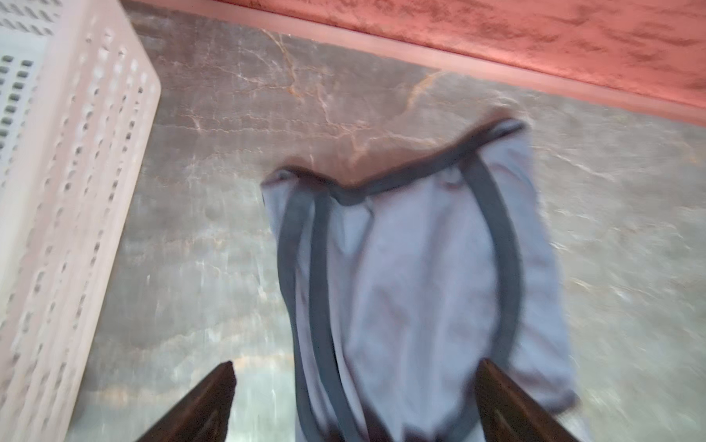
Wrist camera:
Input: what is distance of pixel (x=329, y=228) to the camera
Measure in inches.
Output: 8.6
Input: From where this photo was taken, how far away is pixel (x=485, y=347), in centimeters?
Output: 21.5
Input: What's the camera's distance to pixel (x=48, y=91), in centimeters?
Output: 12.6
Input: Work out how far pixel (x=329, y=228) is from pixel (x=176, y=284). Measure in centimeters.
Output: 12.9
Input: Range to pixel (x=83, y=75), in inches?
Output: 5.7
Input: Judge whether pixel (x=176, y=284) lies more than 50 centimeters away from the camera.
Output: No
